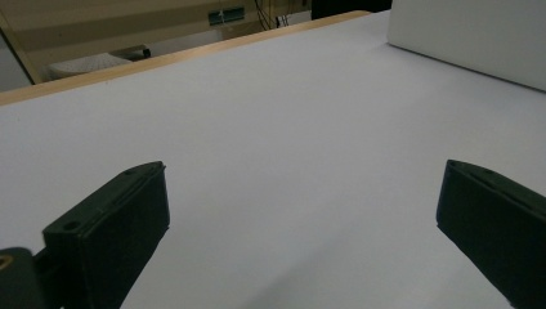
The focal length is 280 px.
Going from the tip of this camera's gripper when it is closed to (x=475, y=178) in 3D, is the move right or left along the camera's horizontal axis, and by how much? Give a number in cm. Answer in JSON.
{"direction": "right", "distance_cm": 4.9}

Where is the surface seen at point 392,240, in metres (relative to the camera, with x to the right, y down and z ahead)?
(0.072, 0.052, 0.169)

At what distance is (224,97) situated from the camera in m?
0.309

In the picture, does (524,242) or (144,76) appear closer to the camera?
(524,242)

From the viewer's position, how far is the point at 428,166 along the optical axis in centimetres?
22.1

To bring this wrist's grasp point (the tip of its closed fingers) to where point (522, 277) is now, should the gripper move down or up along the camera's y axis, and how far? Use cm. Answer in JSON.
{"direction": "down", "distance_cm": 2.3}

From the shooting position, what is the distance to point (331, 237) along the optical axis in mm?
171

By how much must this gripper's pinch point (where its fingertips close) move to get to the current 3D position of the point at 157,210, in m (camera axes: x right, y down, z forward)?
(-0.044, 0.009, -0.030)

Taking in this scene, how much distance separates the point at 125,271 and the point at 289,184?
0.145 metres

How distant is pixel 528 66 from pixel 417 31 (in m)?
0.134

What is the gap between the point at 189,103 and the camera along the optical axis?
298 mm

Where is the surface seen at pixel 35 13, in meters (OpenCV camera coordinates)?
(-0.899, -0.532, 1.050)

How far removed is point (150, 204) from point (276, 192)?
127 millimetres

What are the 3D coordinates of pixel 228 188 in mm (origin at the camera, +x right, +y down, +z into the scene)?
(-32, 25, 203)

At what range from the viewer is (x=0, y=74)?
1.052 metres

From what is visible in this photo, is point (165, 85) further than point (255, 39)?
No

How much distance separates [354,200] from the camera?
0.194 m

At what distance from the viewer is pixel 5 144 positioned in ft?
0.799

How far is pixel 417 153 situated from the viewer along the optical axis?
0.233 metres

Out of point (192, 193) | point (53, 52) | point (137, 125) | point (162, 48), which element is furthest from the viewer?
point (162, 48)

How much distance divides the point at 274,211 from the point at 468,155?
172 mm

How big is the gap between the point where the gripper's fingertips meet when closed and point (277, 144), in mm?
130

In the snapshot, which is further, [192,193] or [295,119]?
[295,119]

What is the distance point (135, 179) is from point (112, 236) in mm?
18

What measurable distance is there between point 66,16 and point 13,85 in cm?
34.2

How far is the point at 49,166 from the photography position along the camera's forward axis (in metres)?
0.222

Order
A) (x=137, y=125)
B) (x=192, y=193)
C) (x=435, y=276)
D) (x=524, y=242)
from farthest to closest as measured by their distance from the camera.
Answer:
(x=137, y=125), (x=192, y=193), (x=435, y=276), (x=524, y=242)
